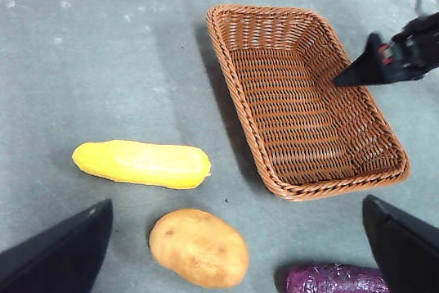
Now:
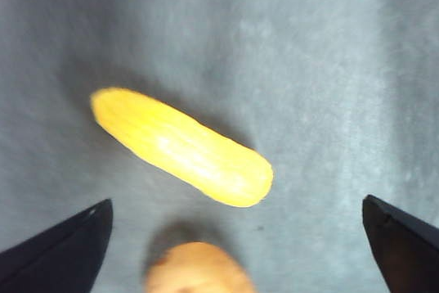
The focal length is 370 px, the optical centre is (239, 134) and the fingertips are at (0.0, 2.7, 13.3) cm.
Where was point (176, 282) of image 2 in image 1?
[163, 229]
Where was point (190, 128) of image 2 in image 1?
[138, 146]
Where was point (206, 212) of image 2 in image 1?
[179, 203]
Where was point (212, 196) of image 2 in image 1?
[175, 186]
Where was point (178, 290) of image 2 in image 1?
[165, 233]
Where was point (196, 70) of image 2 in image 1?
[135, 124]
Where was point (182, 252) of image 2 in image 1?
[163, 217]
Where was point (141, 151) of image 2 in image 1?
[112, 172]
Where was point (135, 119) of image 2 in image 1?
[99, 153]
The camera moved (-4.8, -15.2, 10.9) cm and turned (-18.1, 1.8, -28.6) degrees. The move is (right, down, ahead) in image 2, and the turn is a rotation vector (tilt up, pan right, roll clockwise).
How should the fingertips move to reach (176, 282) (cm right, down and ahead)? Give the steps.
In image 1: (163, 229)
Lens distortion: small
Without the rotation = (163, 229) rotated by (18.1, -1.8, 28.6) degrees = (145, 65)
Shift in y = 65 - 282 = -217 px
Pixels from centre = 65 - 134 = -69 px
Depth = (focal length * move down - pixels from centre * move ahead) / shift = (370 * (-15.2) - (-69) * 10.9) / (-217) = (-5624 - (-752.1)) / (-217) = -4871.9 / (-217) = 22.5 cm
Right of the camera = (x - centre x) * depth / focal length = (176 - 239) * 22.5 / 370 = -3.8 cm
Down from the camera = (y - centre y) * depth / focal length = (282 - 134) * 22.5 / 370 = 9.0 cm
Offset = (right, down, depth) - fingertips = (-3.8, 9.0, 22.5) - (0.0, 2.7, 13.3) = (-3.8, 6.3, 9.2) cm
Between the fingers? no
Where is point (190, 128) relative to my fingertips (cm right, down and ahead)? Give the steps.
In image 1: (138, 146)
Lens distortion: small
Without the rotation = (138, 146) rotated by (18.1, -1.8, 28.6) degrees = (156, -27)
Shift in y = -27 - 128 = -155 px
Pixels from centre = -27 - 134 = -161 px
Depth = (focal length * move down - pixels from centre * move ahead) / shift = (370 * (-15.2) - (-161) * 10.9) / (-155) = (-5624 - (-1754.9)) / (-155) = -3869.1 / (-155) = 25.0 cm
Right of the camera = (x - centre x) * depth / focal length = (190 - 239) * 25.0 / 370 = -3.3 cm
Down from the camera = (y - centre y) * depth / focal length = (128 - 134) * 25.0 / 370 = -0.4 cm
Offset = (right, down, depth) - fingertips = (-3.3, -0.4, 25.0) - (0.0, 2.7, 13.3) = (-3.3, -3.1, 11.7) cm
Between the fingers? no
